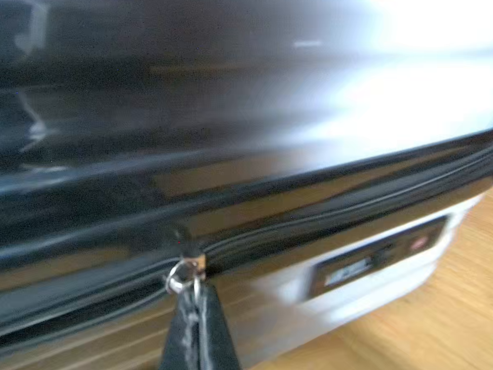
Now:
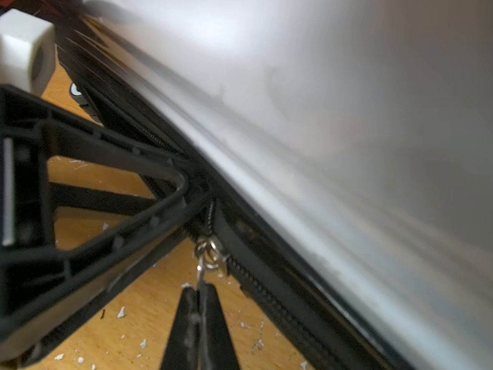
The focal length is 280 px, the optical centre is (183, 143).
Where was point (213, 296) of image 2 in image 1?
on the gripper
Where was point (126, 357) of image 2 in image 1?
out of view
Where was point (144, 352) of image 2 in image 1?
out of view
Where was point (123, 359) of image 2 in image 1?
out of view
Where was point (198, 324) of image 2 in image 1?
on the gripper
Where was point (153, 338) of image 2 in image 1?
out of view
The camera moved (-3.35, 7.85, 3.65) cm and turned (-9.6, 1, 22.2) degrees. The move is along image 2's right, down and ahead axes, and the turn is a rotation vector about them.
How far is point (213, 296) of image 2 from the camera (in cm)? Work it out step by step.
In image 1: it moves with the camera, so can't triangulate
Depth by eye ~ 8.3 cm
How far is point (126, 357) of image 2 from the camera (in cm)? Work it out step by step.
In image 1: out of view, so can't triangulate
Depth by eye ~ 19.4 cm
